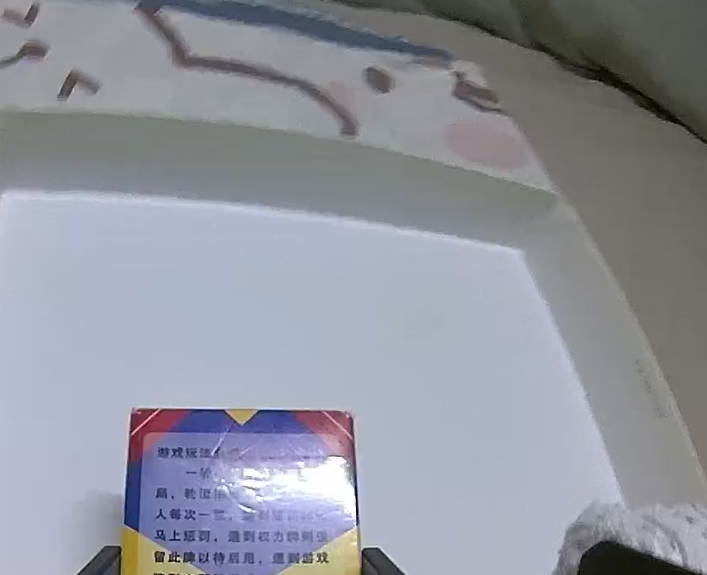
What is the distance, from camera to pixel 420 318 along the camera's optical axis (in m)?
0.300

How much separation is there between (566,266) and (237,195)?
7.15 inches

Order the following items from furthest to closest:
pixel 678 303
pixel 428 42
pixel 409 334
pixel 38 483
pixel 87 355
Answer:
1. pixel 428 42
2. pixel 678 303
3. pixel 409 334
4. pixel 87 355
5. pixel 38 483

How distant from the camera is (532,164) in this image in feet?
1.388

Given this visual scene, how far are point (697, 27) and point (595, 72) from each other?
22.8 cm

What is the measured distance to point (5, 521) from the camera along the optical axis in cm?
16.7

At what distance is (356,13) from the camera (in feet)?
1.887

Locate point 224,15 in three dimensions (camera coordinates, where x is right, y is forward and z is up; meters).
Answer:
(-0.088, 0.438, 0.212)

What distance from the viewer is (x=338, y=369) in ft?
0.854

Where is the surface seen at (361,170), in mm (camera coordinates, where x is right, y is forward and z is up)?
(5, 314, 60)

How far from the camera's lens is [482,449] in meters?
0.262

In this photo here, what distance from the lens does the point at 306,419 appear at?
0.138 m

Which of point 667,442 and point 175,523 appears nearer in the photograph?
point 175,523

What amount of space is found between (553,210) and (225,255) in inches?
7.45

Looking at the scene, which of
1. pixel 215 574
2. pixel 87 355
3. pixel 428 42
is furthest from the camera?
pixel 428 42

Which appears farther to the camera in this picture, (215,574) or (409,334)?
(409,334)

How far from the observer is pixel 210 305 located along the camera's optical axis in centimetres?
25.8

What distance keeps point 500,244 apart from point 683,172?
17.20 inches

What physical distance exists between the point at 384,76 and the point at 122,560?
1.315ft

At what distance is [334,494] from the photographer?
130 mm

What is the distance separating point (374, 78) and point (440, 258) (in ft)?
0.564

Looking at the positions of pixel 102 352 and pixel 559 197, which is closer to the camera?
pixel 102 352

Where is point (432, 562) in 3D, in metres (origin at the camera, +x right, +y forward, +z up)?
(0.033, 0.218, -0.102)
